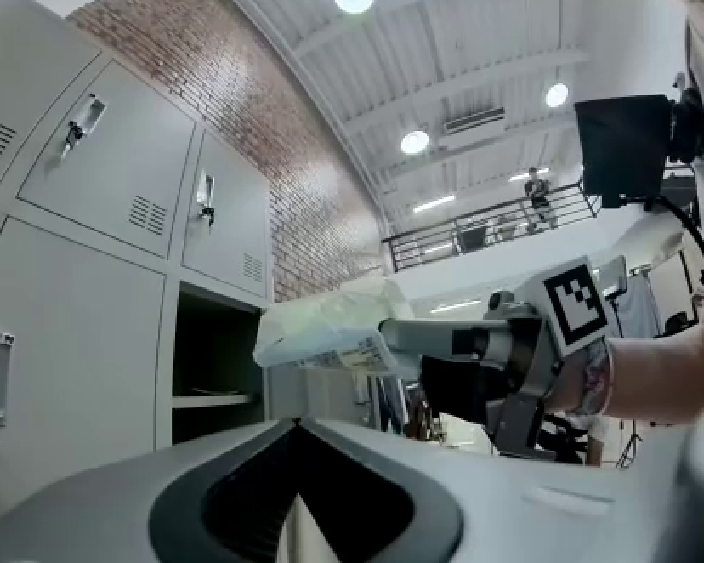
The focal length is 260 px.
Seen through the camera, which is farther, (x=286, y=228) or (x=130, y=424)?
(x=286, y=228)

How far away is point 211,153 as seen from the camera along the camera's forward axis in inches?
22.01

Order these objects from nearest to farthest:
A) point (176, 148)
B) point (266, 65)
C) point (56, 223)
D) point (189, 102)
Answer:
1. point (56, 223)
2. point (176, 148)
3. point (189, 102)
4. point (266, 65)

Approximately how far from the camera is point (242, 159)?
27.46 inches

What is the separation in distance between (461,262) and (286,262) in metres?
3.622

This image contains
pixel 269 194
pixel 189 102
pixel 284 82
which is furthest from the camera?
pixel 284 82

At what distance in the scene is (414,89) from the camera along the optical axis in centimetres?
404.8

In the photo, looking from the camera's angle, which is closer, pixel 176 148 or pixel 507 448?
pixel 507 448

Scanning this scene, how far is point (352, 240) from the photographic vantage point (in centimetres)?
329.9

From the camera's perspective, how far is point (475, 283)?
164.92 inches

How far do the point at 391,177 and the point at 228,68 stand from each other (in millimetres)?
4444

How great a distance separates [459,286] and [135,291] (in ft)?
14.642

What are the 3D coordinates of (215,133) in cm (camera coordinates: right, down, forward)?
(-35.7, -42.3, 59.5)

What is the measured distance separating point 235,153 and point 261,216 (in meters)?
0.206

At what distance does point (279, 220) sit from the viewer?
1.630 m

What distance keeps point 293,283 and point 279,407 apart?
1.121m

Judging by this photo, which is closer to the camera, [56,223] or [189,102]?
[56,223]

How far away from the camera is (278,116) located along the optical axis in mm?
2104

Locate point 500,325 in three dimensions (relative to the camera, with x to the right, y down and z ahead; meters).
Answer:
(0.120, 0.033, 0.198)

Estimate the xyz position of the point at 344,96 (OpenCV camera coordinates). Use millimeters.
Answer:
(1, -3152, 3940)

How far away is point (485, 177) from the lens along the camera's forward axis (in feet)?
19.094

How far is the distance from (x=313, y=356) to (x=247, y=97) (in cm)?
219.5

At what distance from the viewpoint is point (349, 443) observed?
0.263 feet
